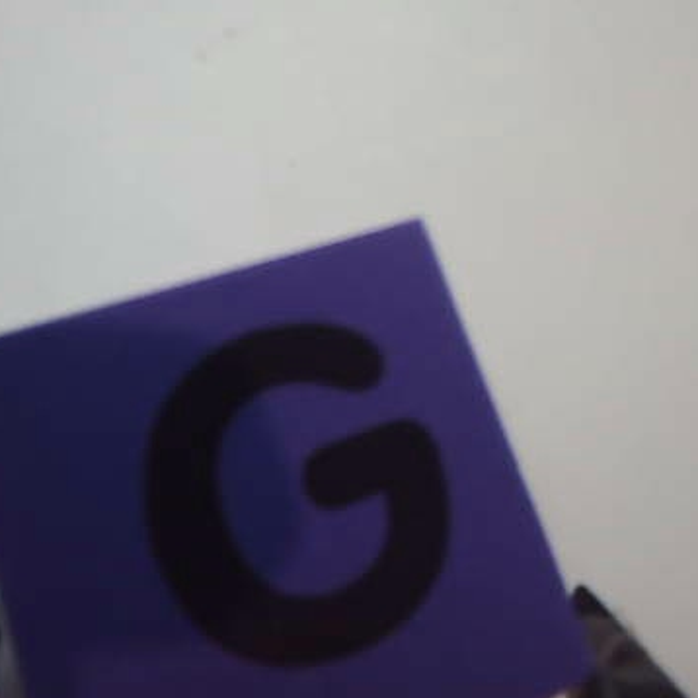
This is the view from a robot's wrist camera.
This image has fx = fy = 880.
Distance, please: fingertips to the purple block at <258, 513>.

Distance is 0.8 inches.

